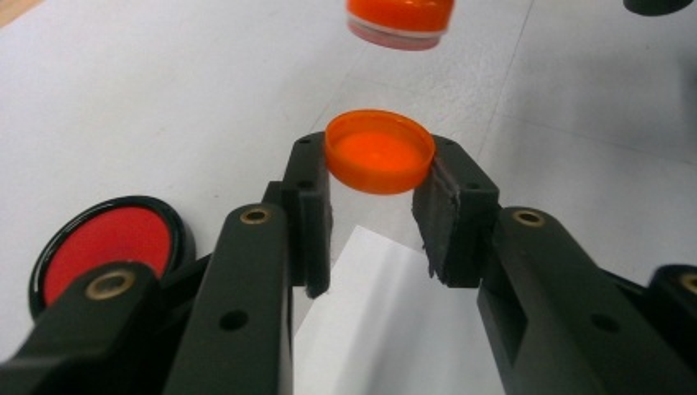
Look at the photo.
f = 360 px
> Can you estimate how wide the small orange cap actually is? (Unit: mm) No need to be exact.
about 31 mm
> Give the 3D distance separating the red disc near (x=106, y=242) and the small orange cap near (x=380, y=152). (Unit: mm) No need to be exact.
about 136 mm
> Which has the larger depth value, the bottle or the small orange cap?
the small orange cap
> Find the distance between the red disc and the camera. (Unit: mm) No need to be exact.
about 161 mm
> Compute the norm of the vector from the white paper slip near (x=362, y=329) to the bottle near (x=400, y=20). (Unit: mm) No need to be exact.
about 113 mm
